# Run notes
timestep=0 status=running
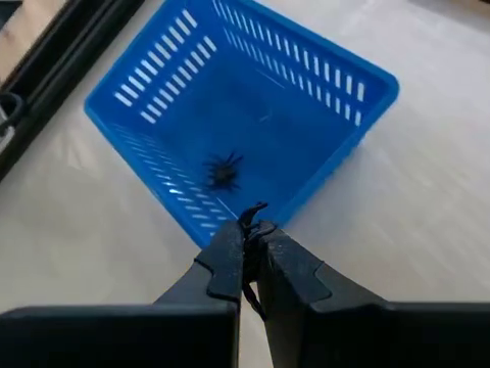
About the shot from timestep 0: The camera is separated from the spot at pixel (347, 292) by 64 millimeters.
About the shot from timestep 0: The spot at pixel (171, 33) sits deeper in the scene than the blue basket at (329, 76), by 42 millimeters.
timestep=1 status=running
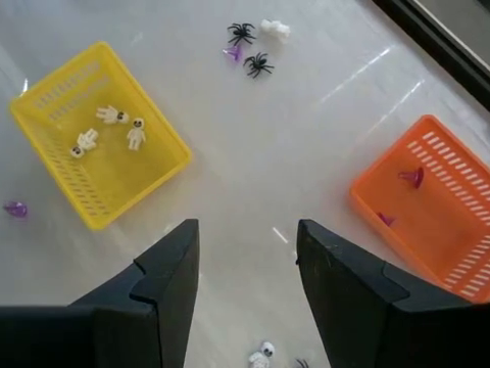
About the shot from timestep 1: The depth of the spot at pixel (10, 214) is 335 millimeters.
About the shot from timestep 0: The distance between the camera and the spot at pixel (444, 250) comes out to 173 millimeters.
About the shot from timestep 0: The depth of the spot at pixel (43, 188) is 289 millimeters.
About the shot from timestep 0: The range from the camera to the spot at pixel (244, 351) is 193 millimeters.
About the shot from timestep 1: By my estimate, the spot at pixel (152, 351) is 54 millimeters from the camera.
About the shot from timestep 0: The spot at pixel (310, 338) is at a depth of 61 millimeters.
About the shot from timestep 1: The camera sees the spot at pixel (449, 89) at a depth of 391 millimeters.
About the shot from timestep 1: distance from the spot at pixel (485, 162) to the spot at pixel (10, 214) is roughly 520 millimeters
